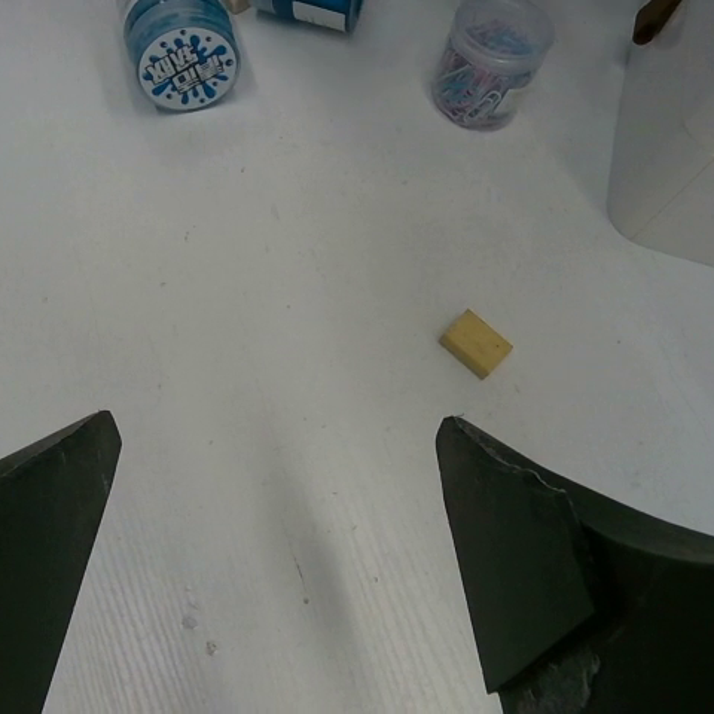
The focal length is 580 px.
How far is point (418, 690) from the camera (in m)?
0.262
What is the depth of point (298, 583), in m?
0.277
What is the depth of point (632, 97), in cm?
36.3
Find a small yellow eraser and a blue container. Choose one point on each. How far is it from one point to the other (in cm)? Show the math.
Small yellow eraser: at (473, 342), depth ≈ 30.9 cm
Blue container: at (179, 40), depth ≈ 32.2 cm
Difference across the image ≈ 23.2 cm
Depth difference = 32.2 - 30.9 = 1.3 cm
Straight-line distance = sqrt(difference across the image^2 + depth difference^2) = sqrt(23.2^2 + 1.3^2) = 23.2 cm
